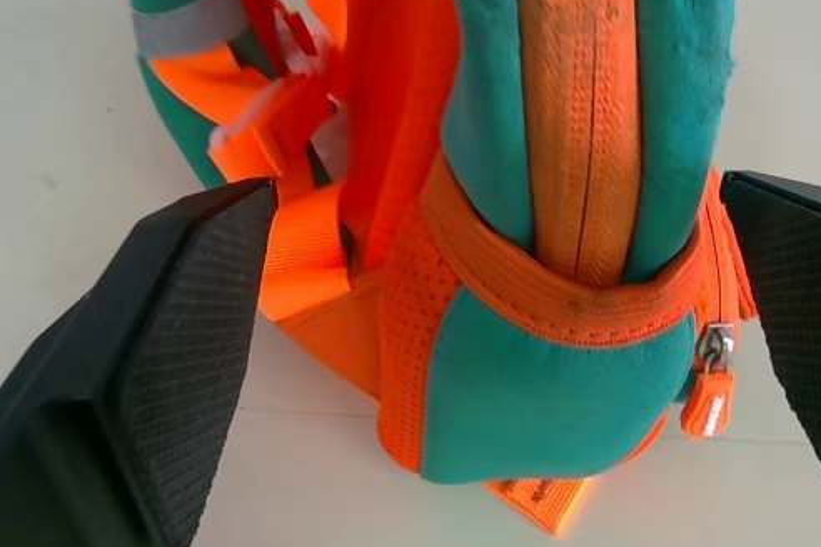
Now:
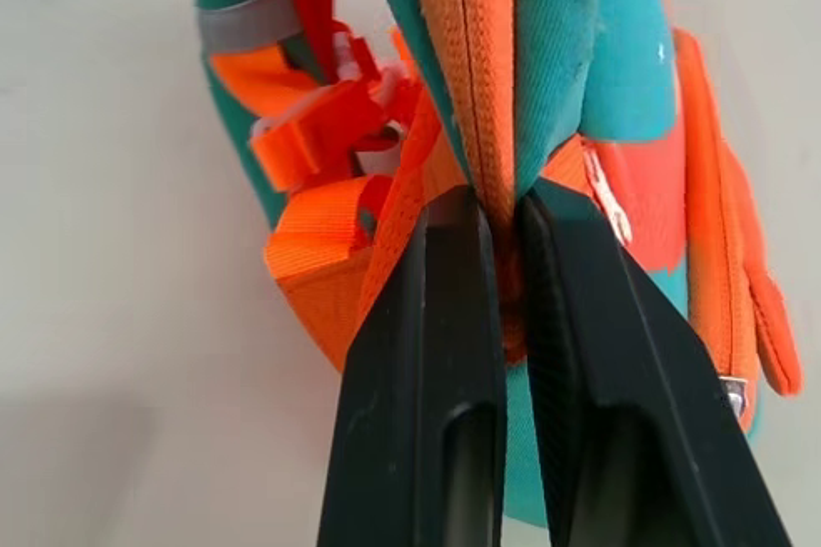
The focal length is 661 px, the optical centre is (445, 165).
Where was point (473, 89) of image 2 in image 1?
moved
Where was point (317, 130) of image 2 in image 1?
moved
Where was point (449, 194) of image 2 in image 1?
on the gripper
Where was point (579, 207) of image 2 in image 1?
on the gripper
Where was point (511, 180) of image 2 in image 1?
moved
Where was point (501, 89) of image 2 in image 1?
moved
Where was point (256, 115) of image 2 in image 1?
moved
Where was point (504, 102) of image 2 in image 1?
moved
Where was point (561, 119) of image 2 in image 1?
moved
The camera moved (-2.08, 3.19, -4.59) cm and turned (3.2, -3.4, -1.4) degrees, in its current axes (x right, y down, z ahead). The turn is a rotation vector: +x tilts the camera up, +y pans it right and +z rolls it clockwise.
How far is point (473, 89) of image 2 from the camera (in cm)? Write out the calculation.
Same point in image 1: it moved, so can't triangulate
Estimated depth ≈ 7.8 cm
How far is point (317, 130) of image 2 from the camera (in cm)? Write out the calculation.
Same point in image 1: it moved, so can't triangulate
Estimated depth ≈ 18.6 cm
